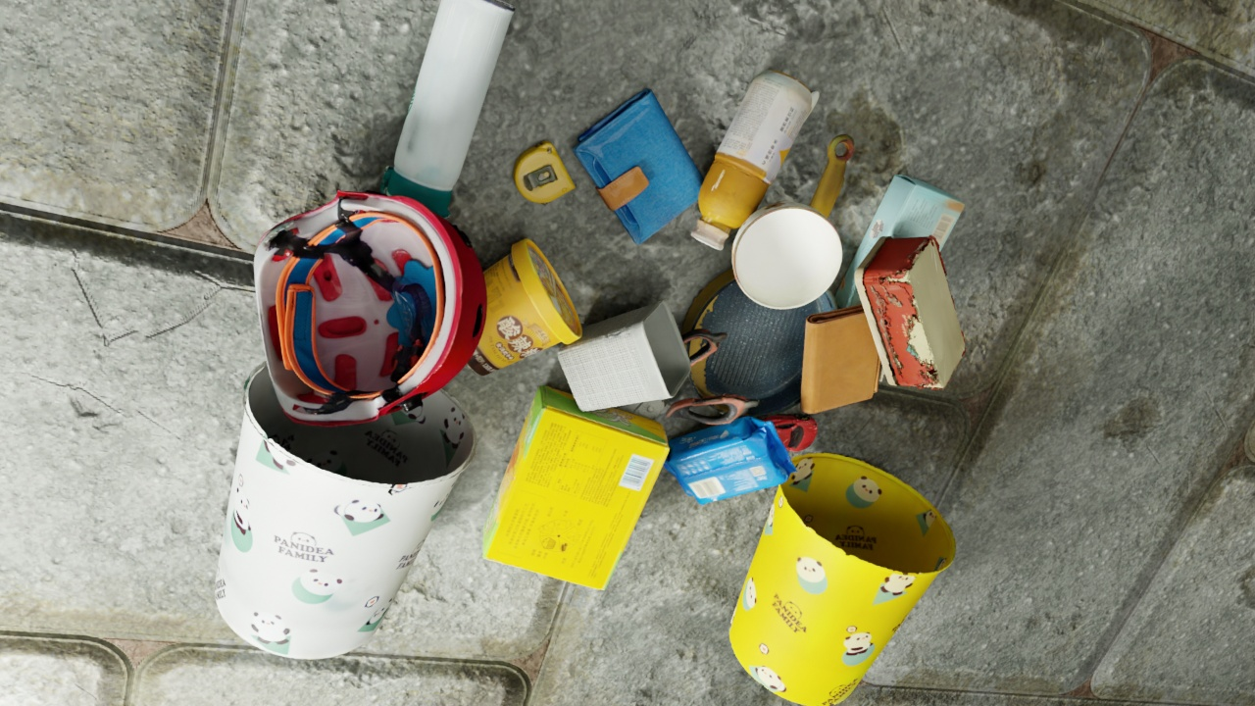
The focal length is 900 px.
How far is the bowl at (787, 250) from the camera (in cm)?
94.9
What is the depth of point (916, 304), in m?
0.972
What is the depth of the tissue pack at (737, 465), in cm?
111.0
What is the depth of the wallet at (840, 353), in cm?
107.1
